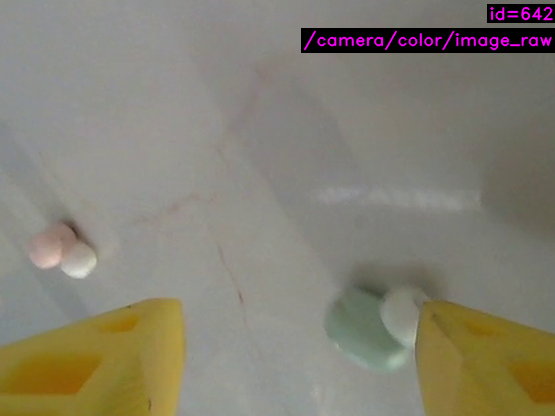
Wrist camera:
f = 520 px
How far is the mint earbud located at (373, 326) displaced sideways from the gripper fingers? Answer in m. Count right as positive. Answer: +0.018
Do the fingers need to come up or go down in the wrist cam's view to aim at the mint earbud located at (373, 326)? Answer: down
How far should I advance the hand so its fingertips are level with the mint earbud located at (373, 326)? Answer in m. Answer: 0.023
